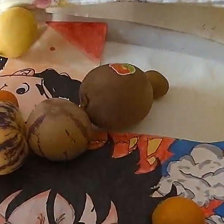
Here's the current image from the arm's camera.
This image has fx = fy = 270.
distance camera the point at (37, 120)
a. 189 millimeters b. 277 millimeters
a
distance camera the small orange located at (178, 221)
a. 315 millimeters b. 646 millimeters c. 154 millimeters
c
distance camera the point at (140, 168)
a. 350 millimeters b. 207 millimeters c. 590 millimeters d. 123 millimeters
b
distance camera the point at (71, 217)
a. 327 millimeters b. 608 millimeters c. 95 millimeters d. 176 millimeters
d
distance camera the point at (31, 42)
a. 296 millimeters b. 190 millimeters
a
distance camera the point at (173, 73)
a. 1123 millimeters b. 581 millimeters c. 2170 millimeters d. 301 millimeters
d
